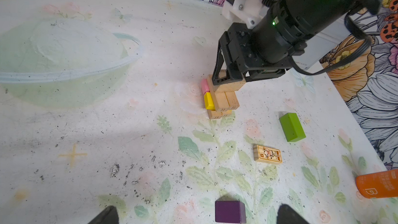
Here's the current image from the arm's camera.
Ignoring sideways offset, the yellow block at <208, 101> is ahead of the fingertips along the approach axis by 0.25 m.
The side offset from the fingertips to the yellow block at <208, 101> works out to 0.02 m to the right.
